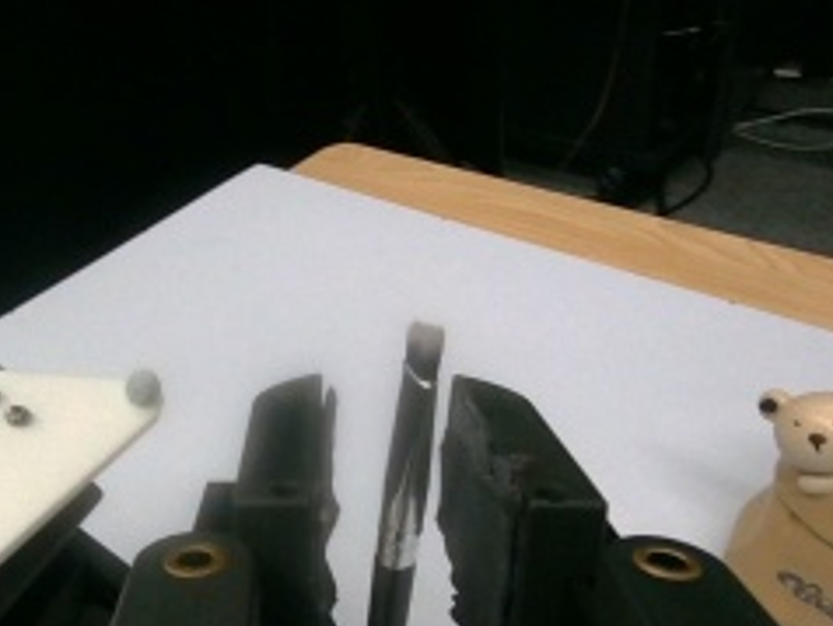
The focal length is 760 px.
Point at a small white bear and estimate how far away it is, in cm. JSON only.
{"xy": [827, 421], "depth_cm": 22.5}
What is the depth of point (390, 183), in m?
0.635
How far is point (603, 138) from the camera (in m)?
1.584
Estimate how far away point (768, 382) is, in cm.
37.4
